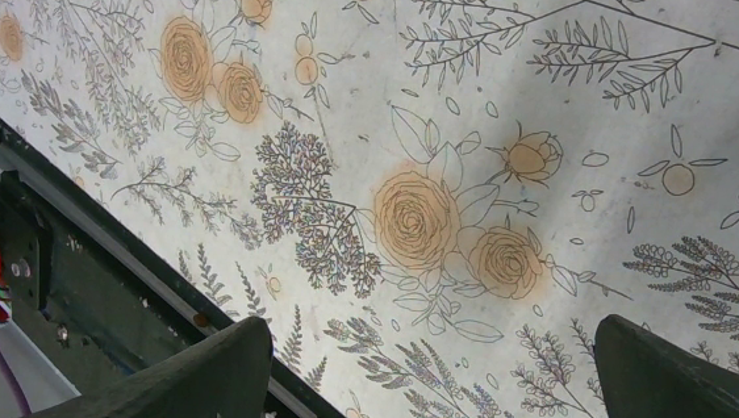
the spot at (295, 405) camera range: 29.3 centimetres.
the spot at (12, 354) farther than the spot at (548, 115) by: 32.2 centimetres.
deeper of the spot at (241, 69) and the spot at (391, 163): The spot at (241, 69).
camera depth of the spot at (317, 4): 23.5 centimetres.
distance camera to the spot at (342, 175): 24.2 centimetres.
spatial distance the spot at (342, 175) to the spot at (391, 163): 2.6 centimetres.
